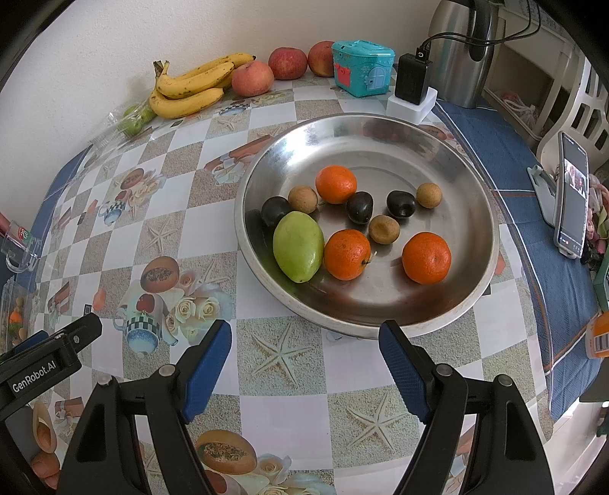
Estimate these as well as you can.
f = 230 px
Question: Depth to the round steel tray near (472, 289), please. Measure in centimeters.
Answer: around 13.4 cm

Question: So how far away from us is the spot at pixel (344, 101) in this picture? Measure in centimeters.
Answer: around 28.7 cm

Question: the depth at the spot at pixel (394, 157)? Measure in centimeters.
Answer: around 22.6 cm

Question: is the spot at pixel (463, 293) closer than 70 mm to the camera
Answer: no

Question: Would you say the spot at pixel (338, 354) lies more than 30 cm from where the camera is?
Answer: no

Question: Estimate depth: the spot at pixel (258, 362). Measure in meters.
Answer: around 0.162 m

